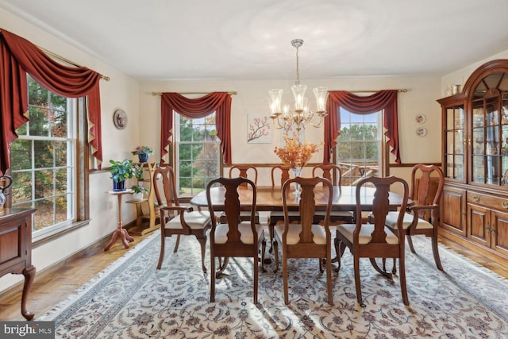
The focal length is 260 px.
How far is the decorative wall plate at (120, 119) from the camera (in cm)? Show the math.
Endpoints: (120, 108), (120, 130)
True span ≈ 32.6 cm
Span in the image = 130 − 108 = 22 px
Distance from the camera = focal length × true span ÷ span in the image = 260 × 32.6 ÷ 22 = 385.3 cm
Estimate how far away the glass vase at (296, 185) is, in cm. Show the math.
Endpoints: (296, 167), (296, 196)
True span ≈ 32.9 cm
Span in the image = 196 − 167 = 29 px
Distance from the camera = focal length × true span ÷ span in the image = 260 × 32.9 ÷ 29 = 295.0 cm
